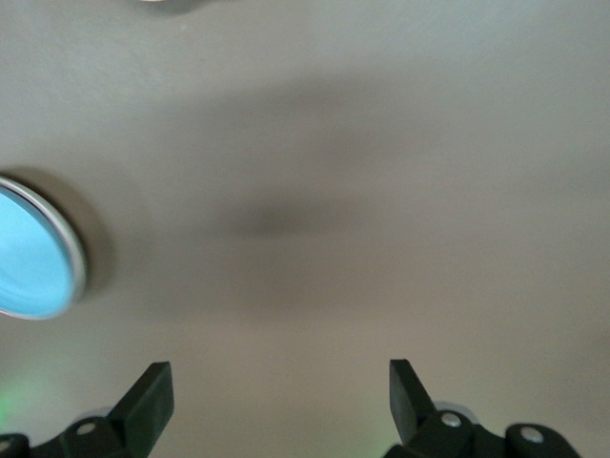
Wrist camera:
- Can you tell me how I should move the hand, sideways, vertically and forward or back, to get to the blue plate at (41, 250)? Roughly is fine. Reply in plain English.
- 32 centimeters to the left, 0 centimeters up and 29 centimeters forward to get there.
